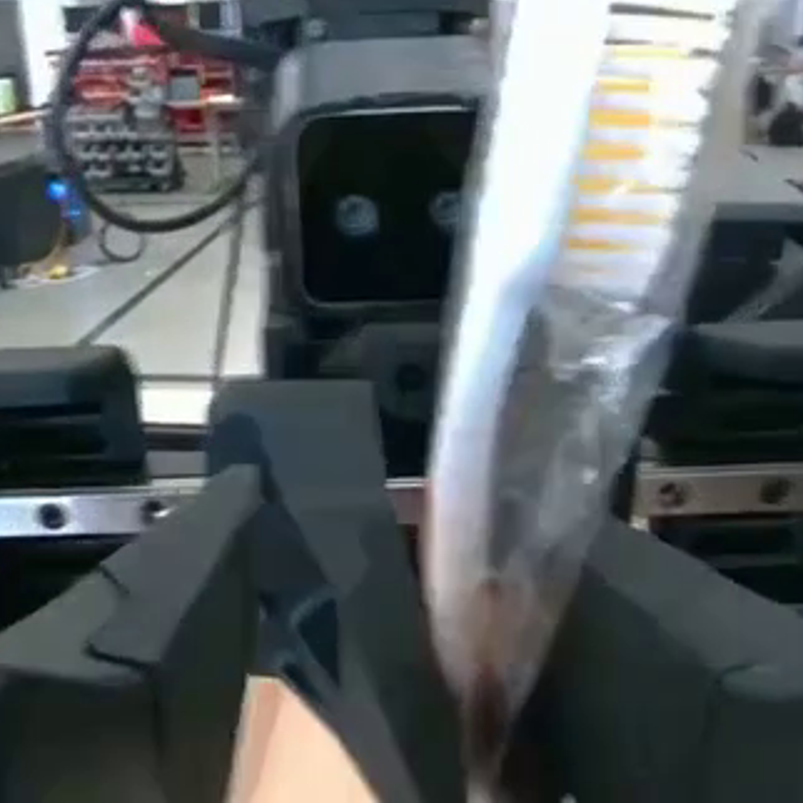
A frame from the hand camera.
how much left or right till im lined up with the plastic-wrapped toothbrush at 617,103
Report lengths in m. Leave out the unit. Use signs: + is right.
0.015
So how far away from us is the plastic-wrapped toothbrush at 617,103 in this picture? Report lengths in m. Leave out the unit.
0.065
